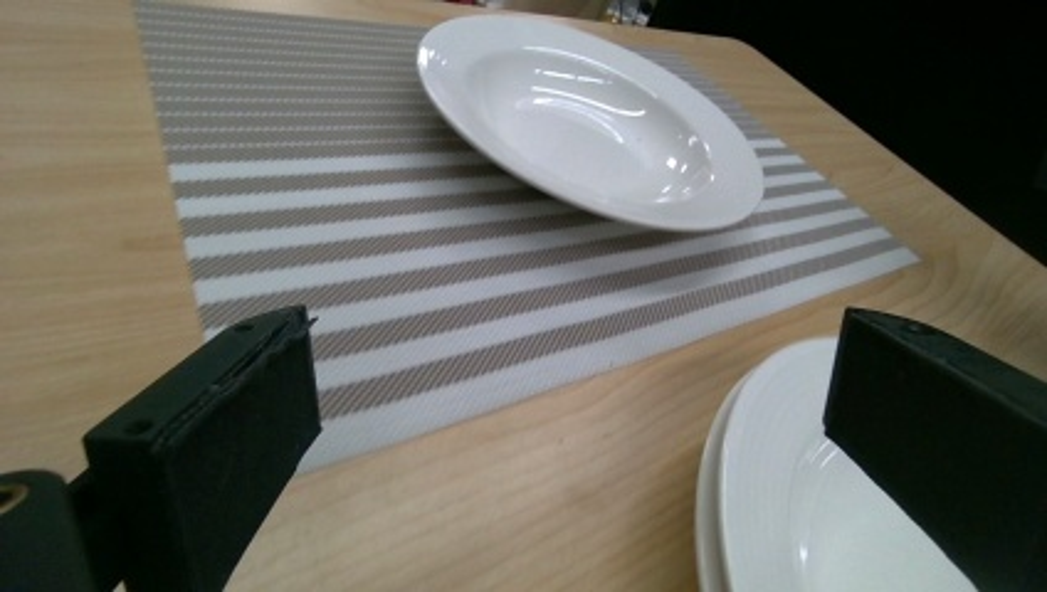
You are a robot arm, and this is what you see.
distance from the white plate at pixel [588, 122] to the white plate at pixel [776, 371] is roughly 9 in
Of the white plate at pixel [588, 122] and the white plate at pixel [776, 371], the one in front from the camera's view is the white plate at pixel [776, 371].
